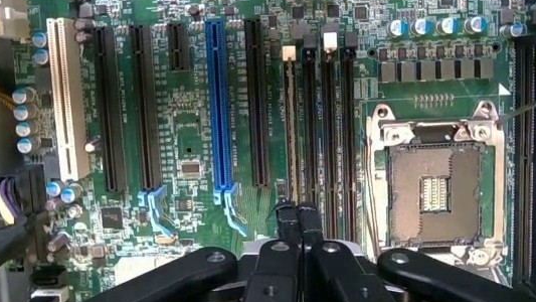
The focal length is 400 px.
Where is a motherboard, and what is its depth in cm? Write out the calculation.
Location: (204, 83)
Endpoints: (16, 100), (514, 79)
Size in the image = √((514 − 16)² + (100 − 79)²) = 498 px
Real size ≈ 26.9 cm
Depth = focal length × real size ÷ size in the image = 400 × 26.9 ÷ 498 = 21.6 cm
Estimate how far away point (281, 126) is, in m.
0.217
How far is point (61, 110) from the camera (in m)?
0.206
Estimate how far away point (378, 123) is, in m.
0.213
